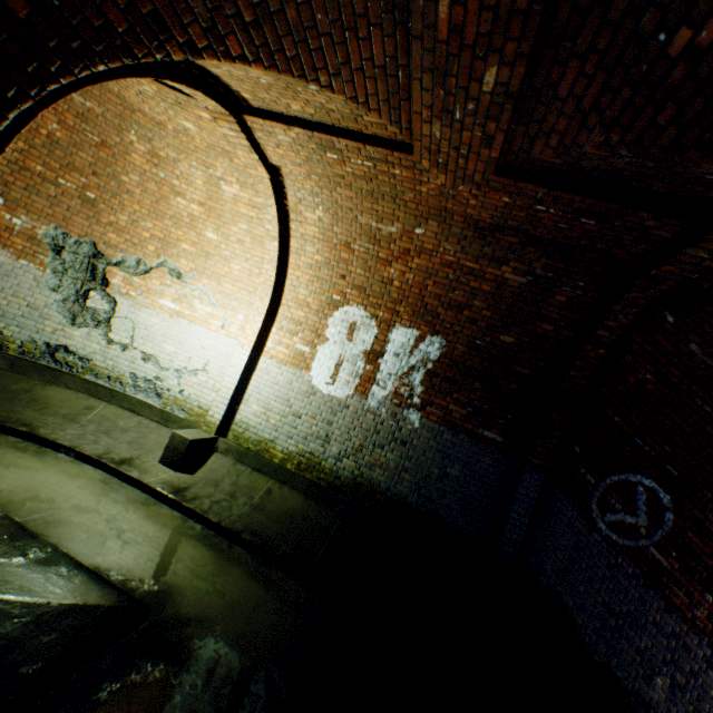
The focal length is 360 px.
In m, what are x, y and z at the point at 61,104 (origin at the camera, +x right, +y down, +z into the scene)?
(-4.19, -3.59, 5.07)

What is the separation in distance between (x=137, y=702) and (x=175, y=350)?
17.3 feet

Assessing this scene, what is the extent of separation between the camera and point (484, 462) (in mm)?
5484

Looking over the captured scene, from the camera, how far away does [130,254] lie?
6.45m

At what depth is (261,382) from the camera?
633cm

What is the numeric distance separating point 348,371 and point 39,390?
5.08 m

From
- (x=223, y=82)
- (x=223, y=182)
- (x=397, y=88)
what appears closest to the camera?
(x=397, y=88)

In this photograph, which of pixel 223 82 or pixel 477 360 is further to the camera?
pixel 477 360

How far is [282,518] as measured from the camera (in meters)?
5.18

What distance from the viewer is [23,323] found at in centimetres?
601

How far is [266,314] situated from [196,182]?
94.0 inches

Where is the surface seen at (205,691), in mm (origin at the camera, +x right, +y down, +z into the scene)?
(-1053, 2335, 2486)

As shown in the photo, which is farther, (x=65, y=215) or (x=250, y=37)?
(x=65, y=215)

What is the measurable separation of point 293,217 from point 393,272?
1.82m

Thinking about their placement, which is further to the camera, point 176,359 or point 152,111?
point 176,359

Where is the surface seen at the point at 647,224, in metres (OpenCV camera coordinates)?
(2.66, -1.20, 3.25)

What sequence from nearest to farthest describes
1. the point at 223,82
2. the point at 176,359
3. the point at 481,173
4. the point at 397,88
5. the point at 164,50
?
the point at 164,50 → the point at 397,88 → the point at 481,173 → the point at 223,82 → the point at 176,359

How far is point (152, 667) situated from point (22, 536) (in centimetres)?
162

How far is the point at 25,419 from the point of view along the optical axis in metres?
5.16

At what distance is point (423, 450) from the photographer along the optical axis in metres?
5.67

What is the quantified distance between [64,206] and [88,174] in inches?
27.7

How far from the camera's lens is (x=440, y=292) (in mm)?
5387

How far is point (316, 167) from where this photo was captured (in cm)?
449
